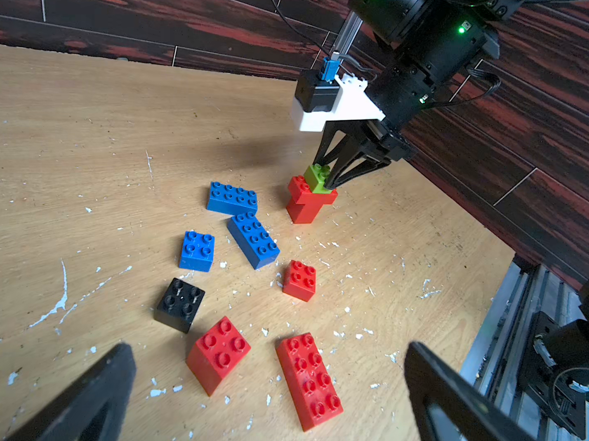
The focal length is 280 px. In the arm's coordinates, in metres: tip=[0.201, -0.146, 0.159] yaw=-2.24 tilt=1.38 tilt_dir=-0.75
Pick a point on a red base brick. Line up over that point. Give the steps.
Red base brick: pixel (303, 215)
Where the gripper would land: below the picture
Error right in the picture ≈ 0.113 m
Error up in the picture ≈ 0.240 m
Picture right, in the arm's axes = (cos(yaw), sin(yaw)) = (cos(-2.24), sin(-2.24)) = (-0.620, -0.784)
Picture up, in the arm's axes = (-sin(yaw), cos(yaw)) = (0.784, -0.620)
Move = error right · picture right + error up · picture up = 0.113 · (-0.620, -0.784) + 0.240 · (0.784, -0.620) = (0.118, -0.237) m
Goal = tip + move = (0.201, -0.146) + (0.118, -0.237) = (0.319, -0.383) m
Distance to move = √(0.118² + (-0.237)²) = 0.265 m
Already lined up (within 0.02 m)? 0.265 ≥ 0.02, so no
